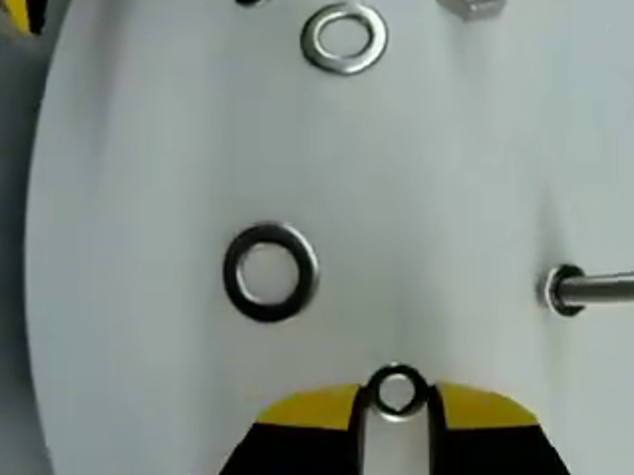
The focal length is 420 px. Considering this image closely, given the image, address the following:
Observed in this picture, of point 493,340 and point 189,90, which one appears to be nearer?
point 493,340

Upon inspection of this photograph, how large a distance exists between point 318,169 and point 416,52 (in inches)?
2.48

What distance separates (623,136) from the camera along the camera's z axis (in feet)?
0.461

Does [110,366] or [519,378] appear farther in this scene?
[110,366]

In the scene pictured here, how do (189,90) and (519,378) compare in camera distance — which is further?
(189,90)

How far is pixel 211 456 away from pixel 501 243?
0.139 m

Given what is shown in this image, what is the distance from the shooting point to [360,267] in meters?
0.149

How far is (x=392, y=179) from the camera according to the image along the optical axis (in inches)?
5.94

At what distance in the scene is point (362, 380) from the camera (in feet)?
0.473

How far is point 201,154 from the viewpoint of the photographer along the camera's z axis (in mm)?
162

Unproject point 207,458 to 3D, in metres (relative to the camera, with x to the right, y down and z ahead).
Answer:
(-0.046, 0.087, 0.148)

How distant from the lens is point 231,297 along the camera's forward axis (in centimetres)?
15.3

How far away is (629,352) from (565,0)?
16.2 cm

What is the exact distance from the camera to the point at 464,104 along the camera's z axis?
0.495 ft

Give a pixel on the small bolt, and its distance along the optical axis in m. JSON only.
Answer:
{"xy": [603, 293], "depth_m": 0.103}

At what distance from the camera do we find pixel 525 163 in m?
0.145

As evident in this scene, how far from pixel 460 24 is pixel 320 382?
15.4cm

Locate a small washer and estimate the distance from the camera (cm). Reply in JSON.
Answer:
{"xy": [400, 392], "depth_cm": 13.0}

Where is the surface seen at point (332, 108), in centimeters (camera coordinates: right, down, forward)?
(0.5, -4.9, 15.7)
